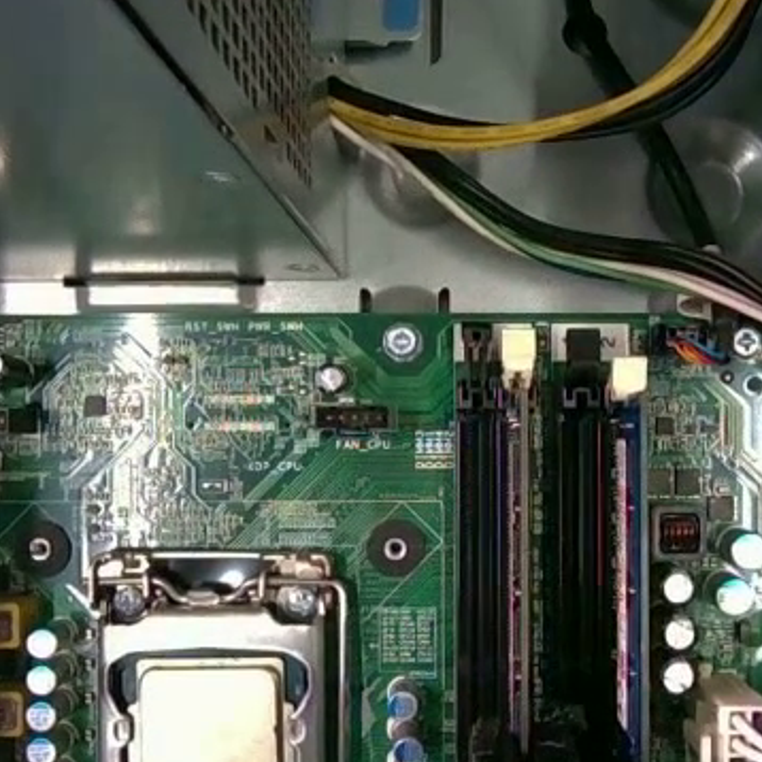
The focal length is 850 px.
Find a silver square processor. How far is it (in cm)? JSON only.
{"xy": [205, 754], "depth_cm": 17.2}
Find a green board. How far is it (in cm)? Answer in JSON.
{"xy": [177, 437], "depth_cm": 17.8}
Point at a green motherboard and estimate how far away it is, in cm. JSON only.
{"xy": [158, 586], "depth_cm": 17.4}
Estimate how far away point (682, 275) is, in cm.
17.3
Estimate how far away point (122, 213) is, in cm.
13.1
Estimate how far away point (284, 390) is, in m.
0.178
